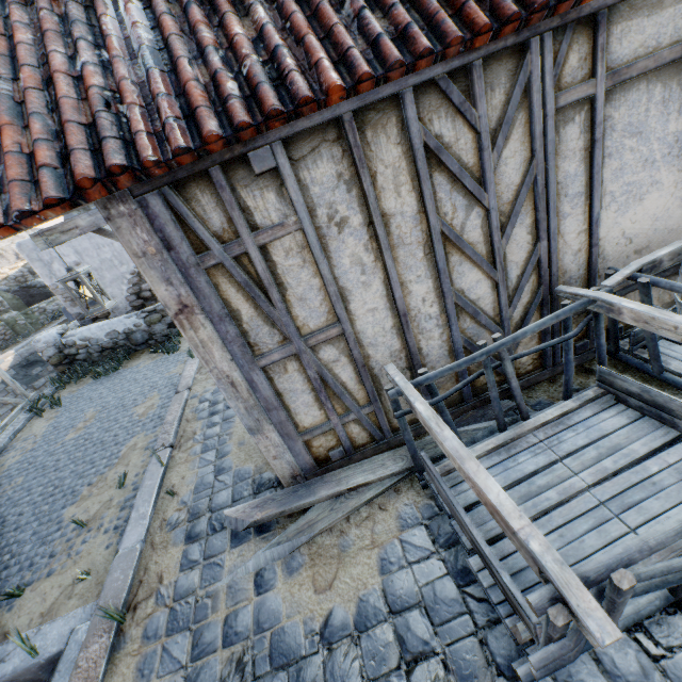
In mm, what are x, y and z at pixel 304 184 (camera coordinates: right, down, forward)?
(-245, -1039, 2270)

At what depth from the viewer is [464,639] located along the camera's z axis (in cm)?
208

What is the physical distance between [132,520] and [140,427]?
2069mm

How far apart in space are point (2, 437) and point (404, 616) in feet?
28.4

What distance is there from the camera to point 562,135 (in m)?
2.50

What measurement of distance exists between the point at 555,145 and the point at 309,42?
1874 mm

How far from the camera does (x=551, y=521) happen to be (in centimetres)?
234

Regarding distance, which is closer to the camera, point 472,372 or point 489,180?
point 489,180

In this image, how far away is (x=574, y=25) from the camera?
7.25 ft

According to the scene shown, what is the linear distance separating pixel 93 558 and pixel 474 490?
13.3 ft

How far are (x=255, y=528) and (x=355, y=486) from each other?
1047 millimetres

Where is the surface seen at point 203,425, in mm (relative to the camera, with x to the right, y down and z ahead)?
(-2008, 1232, 4961)

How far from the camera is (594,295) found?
2656 mm

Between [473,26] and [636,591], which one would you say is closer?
[636,591]

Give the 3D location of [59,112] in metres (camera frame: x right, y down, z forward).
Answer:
(-1.71, -1.39, 2.07)

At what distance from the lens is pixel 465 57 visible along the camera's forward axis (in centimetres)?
211

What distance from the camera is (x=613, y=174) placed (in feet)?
8.94

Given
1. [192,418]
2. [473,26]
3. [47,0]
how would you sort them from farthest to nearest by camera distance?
[192,418]
[47,0]
[473,26]

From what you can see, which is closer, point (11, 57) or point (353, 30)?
point (353, 30)

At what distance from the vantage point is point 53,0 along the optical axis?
2391 mm

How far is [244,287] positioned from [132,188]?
87cm

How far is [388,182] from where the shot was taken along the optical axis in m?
2.38

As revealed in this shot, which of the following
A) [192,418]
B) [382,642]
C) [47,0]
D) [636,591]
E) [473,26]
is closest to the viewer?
[636,591]
